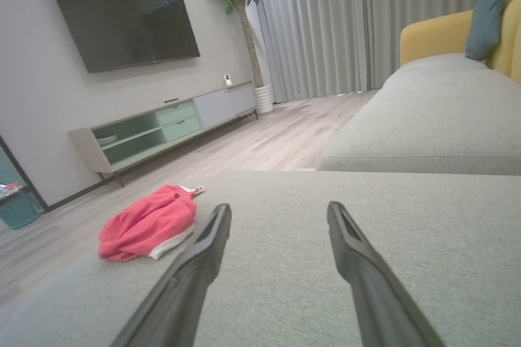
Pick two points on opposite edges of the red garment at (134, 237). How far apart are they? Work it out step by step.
Physical size ≈ 15.0 cm
Endpoints: (103, 259), (192, 199)
Apparent size = sqrt((192 - 103)^2 + (259 - 199)^2) = 107 px
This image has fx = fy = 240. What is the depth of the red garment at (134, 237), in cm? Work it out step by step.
Depth = focal length * physical size / apparent size = 240 * 15.0 / 107 = 33.6 cm
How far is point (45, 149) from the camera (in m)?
1.75
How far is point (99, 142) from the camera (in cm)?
178.9
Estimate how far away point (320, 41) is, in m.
3.38
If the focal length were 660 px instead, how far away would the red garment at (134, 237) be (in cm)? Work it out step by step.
Depth = focal length * physical size / apparent size = 660 * 15.0 / 107 = 92.5 cm
